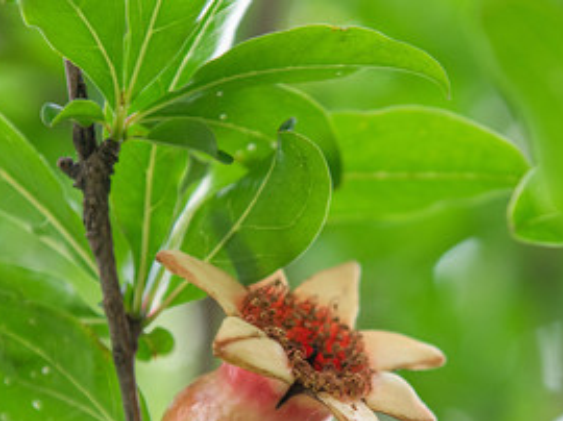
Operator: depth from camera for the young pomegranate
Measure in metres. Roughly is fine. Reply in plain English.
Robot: In camera coordinates, the young pomegranate has a depth of 0.29 m.
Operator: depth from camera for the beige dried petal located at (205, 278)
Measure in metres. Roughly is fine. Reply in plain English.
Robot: In camera coordinates, the beige dried petal located at (205, 278) has a depth of 0.29 m.
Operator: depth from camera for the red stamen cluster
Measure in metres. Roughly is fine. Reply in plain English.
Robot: In camera coordinates, the red stamen cluster has a depth of 0.30 m.
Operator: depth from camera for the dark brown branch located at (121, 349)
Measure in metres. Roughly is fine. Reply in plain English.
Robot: In camera coordinates, the dark brown branch located at (121, 349) has a depth of 0.29 m.
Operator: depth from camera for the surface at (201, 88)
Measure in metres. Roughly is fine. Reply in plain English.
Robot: In camera coordinates, the surface at (201, 88) has a depth of 0.29 m.
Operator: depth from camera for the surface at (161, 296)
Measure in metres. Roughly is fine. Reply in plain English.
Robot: In camera coordinates, the surface at (161, 296) has a depth of 0.31 m.
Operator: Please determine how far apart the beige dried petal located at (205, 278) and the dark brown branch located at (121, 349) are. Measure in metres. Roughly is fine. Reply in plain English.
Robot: The distance separating the beige dried petal located at (205, 278) and the dark brown branch located at (121, 349) is roughly 0.02 m.
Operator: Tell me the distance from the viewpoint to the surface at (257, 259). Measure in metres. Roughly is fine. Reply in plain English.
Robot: In camera coordinates, the surface at (257, 259) has a depth of 0.29 m.
